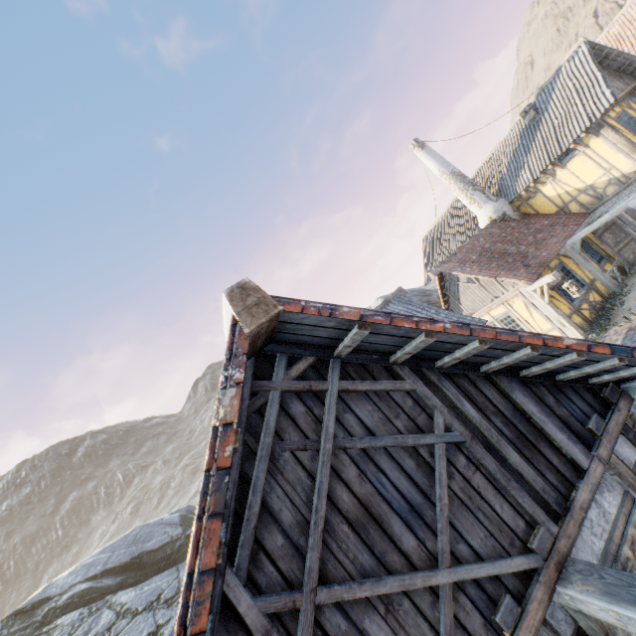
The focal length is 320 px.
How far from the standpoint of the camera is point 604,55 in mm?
14484

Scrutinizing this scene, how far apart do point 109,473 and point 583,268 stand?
96414 mm

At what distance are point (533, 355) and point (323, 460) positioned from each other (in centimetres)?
186

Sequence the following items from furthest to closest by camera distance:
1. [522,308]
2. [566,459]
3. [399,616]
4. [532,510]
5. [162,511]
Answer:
[162,511]
[522,308]
[566,459]
[532,510]
[399,616]

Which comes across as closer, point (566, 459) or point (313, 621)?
point (313, 621)

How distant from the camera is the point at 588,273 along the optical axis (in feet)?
44.4

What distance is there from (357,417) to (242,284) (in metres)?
1.40

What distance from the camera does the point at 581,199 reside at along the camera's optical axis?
14.7 meters

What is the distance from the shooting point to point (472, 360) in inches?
112

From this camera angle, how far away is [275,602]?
76.7 inches

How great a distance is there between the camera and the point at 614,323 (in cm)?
1125

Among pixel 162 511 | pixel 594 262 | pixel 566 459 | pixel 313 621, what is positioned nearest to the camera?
pixel 313 621

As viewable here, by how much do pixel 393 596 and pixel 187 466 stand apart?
72473 millimetres

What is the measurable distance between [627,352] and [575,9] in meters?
120

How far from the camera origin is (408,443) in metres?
2.56

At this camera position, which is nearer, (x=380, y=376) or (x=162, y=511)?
(x=380, y=376)

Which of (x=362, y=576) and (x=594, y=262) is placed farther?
(x=594, y=262)

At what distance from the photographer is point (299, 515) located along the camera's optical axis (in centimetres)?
220

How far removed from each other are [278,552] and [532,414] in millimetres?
2473

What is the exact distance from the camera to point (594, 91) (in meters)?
12.8

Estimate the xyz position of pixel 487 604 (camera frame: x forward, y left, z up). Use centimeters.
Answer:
(224, -119, -202)

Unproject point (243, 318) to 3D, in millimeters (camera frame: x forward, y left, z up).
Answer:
(1975, 460, -3)

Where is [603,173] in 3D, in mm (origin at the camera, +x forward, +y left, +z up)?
(13656, -12269, 6209)
